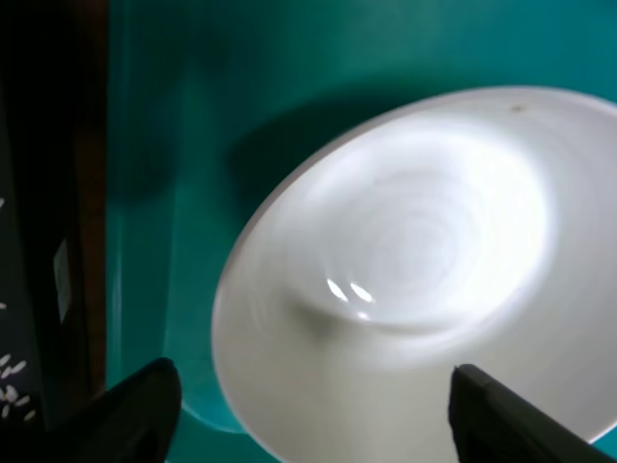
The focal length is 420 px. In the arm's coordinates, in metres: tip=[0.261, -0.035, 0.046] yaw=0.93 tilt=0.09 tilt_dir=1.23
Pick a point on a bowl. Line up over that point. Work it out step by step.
Bowl: at (485, 237)
Going straight down, the gripper lands at: (302, 278)
Gap right in the image ≈ 0.060 m
Gap up in the image ≈ 0.012 m
Image right, in the arm's axes = (cos(yaw), sin(yaw)) = (cos(0.93), sin(0.93)) = (0.598, 0.802)
Image up, in the arm's axes = (-sin(yaw), cos(yaw)) = (-0.802, 0.598)
Move = gap right × image right + gap up × image up = 0.060 × (0.598, 0.802) + 0.012 × (-0.802, 0.598) = (0.026, 0.055) m
Target = tip + move = (0.261, -0.035) + (0.026, 0.055) = (0.287, 0.020) m
Length of the move = √(0.026² + 0.055²) = 0.061 m
Lined up to begin with (within 0.02 m)? 0.061 ≥ 0.02, so no
